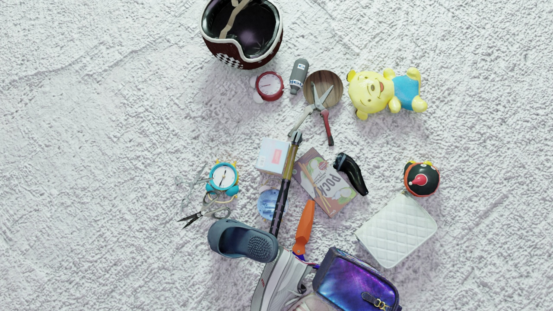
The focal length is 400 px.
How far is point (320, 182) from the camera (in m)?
1.128
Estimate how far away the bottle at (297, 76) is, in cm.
119.4
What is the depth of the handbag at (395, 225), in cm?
108.5
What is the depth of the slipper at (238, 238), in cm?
106.0
